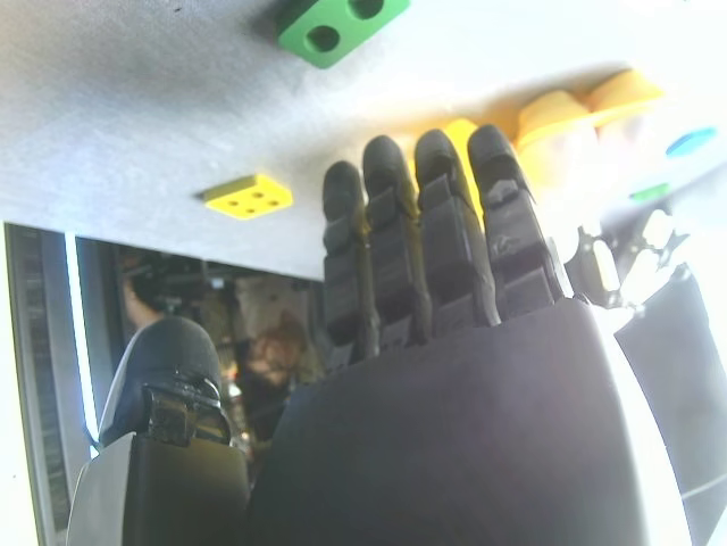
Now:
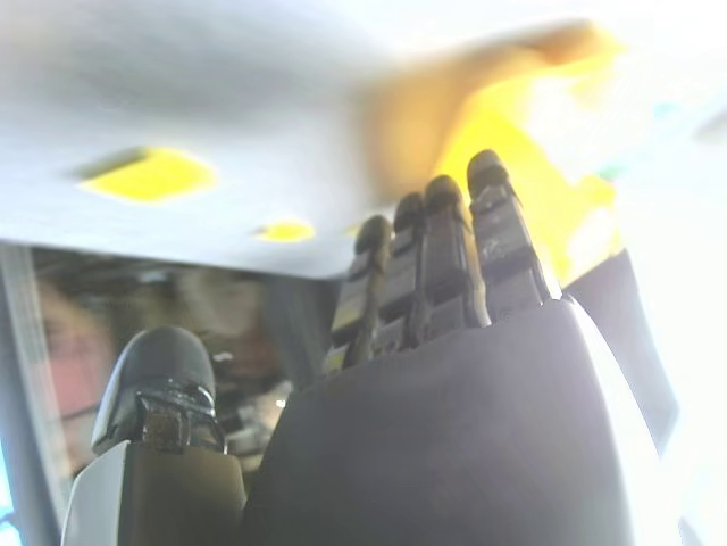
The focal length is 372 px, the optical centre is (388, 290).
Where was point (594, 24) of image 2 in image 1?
[635, 73]
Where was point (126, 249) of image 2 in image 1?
[216, 255]
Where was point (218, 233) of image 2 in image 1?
[290, 245]
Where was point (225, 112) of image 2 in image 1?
[314, 149]
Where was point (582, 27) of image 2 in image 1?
[625, 75]
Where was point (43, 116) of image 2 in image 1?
[182, 152]
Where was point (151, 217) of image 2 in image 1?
[241, 230]
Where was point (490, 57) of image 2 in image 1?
[538, 102]
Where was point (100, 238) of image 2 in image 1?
[199, 245]
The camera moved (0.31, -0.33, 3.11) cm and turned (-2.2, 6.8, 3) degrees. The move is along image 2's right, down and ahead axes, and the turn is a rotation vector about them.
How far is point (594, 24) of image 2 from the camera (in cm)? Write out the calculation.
Same point in image 1: (635, 73)
Lens distortion: small
Without the rotation = (635, 73) rotated by (2.2, -6.8, -3) degrees = (569, 58)
Parallax in y = 58 − 24 = 34 px
Pixels from centre = 58 − 290 = -232 px
Depth = (focal length × move down − pixels from centre × move ahead) / parallax = (372 × (-0.33) − (-232) × 3.11) / 34 = (-122.76 − (-721.52)) / 34 = 598.76 / 34 = 17.6 cm
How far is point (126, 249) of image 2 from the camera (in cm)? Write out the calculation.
Same point in image 1: (216, 255)
Lens distortion: small
Without the rotation = (216, 255) rotated by (2.2, -6.8, -3) degrees = (156, 249)
Parallax in x = 156 − 126 = 30 px
Pixels from centre = 156 − 388 = -232 px
Depth = (focal length × move right − pixels from centre × move ahead) / parallax = (372 × 0.31 − (-232) × 3.11) / 30 = (115.32 − (-721.52)) / 30 = 836.84 / 30 = 27.9 cm
